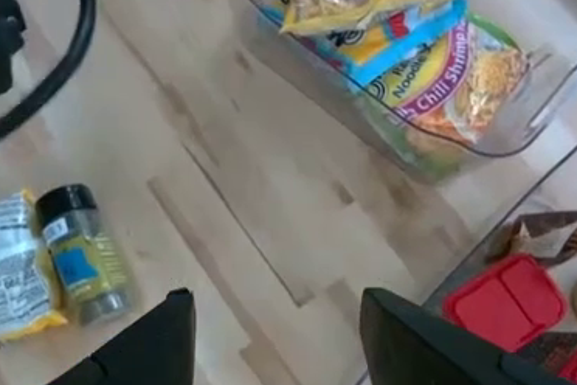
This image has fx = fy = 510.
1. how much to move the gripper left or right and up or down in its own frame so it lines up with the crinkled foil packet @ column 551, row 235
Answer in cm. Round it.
The sideways and vertical offset from the gripper's axis to the crinkled foil packet @ column 551, row 235 is 18 cm right and 5 cm down.
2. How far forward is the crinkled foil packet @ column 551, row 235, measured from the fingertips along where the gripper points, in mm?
186 mm.
